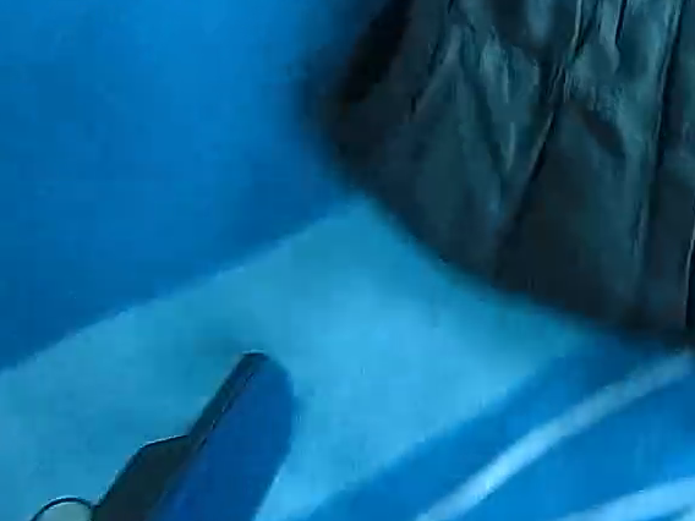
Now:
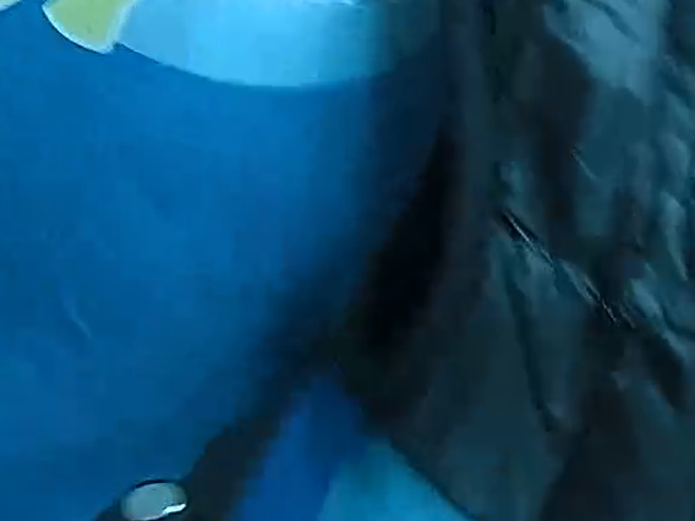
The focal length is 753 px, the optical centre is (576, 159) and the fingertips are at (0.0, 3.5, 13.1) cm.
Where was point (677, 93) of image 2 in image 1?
out of view
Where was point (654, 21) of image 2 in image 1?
out of view
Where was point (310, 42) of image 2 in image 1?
out of view
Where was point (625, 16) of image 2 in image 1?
out of view
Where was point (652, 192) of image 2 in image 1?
[589, 0]
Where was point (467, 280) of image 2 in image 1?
[426, 58]
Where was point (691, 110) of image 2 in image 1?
out of view
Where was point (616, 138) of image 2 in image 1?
out of view
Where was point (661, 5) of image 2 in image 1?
out of view
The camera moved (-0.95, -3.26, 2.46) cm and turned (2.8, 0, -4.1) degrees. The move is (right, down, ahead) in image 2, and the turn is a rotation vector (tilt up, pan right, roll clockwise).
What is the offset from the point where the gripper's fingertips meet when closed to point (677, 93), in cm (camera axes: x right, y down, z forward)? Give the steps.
Same point in image 1: out of view, so can't triangulate
Estimated depth ≈ 15.4 cm
Right of the camera = (x - centre x) × depth / focal length = (677 - 576) × 15.4 / 753 = 2.1 cm
Down from the camera = (y - centre y) × depth / focal length = (93 - 159) × 15.4 / 753 = -1.3 cm
Offset = (right, down, depth) - fingertips = (2.1, -1.3, 15.4) - (0.0, 3.5, 13.1) = (2.1, -4.8, 2.3) cm
If I closed now, would that point be between the fingertips? no
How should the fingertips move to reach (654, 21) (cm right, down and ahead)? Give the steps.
Same point in image 1: out of view, so can't triangulate
Estimated depth ≈ 16.1 cm
Right of the camera = (x - centre x) × depth / focal length = (654 - 576) × 16.1 / 753 = 1.7 cm
Down from the camera = (y - centre y) × depth / focal length = (21 - 159) × 16.1 / 753 = -3.0 cm
Offset = (right, down, depth) - fingertips = (1.7, -3.0, 16.1) - (0.0, 3.5, 13.1) = (1.7, -6.5, 3.0) cm
If I closed now, would that point be between the fingertips? no
